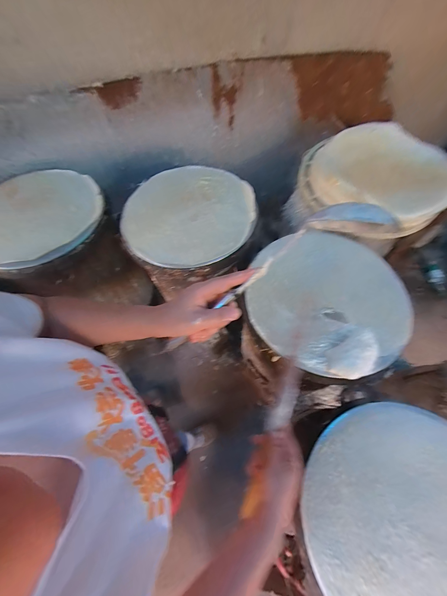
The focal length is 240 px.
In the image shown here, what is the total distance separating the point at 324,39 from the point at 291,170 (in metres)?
0.383

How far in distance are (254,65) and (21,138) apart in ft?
2.797

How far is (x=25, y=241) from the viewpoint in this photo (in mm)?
684

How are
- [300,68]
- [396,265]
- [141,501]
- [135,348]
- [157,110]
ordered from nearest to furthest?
1. [141,501]
2. [300,68]
3. [157,110]
4. [135,348]
5. [396,265]

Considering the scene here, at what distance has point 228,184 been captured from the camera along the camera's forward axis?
0.710 m

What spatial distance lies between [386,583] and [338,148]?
97.1 centimetres

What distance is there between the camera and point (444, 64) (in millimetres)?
828

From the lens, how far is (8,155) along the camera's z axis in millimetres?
865

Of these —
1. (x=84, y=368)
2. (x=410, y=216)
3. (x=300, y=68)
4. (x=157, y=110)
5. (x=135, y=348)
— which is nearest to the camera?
(x=84, y=368)

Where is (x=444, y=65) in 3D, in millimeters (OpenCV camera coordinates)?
(765, -805, 832)

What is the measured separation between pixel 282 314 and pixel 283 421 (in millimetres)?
213

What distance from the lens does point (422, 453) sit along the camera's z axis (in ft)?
1.476

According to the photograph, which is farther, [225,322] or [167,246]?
[167,246]

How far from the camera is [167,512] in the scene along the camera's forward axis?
0.258 meters

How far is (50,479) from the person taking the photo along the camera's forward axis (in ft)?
0.637

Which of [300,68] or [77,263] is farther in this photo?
[300,68]

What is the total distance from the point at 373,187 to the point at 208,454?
1.266 metres

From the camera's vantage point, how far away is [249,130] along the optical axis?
915 millimetres

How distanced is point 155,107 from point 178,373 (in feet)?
3.941

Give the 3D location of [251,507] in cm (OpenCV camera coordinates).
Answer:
(4.3, 32.4, 37.2)

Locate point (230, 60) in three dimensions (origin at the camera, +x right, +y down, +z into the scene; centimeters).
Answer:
(2.0, -71.8, 72.7)

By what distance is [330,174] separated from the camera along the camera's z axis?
2.333ft
